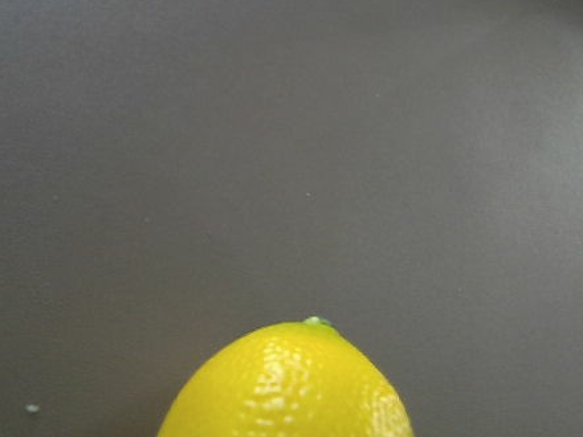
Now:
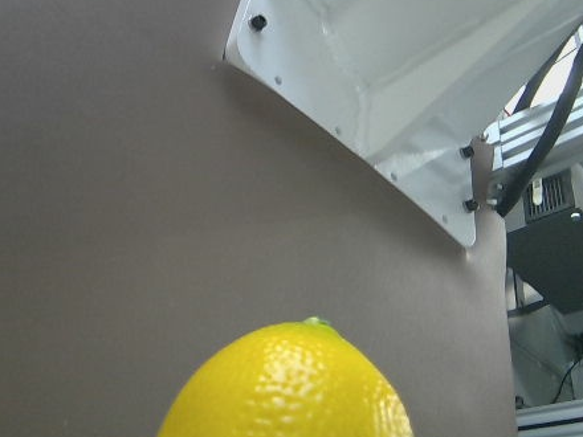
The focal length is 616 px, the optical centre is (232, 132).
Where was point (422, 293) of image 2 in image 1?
out of view
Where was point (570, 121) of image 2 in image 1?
out of view
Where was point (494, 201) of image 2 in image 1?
out of view
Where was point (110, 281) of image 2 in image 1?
[318, 79]
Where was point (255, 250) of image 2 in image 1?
[448, 51]
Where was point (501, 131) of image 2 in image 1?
out of view
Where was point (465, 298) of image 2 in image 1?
out of view
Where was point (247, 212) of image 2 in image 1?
[430, 16]
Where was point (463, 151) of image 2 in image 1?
out of view
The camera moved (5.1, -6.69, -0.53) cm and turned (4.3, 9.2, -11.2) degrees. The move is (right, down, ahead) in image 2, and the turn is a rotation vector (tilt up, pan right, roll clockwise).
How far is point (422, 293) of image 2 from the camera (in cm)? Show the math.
Same point in image 1: out of view, so can't triangulate
Depth ≈ 42.9 cm
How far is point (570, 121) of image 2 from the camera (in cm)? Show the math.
Same point in image 1: out of view, so can't triangulate
Depth ≈ 52.6 cm
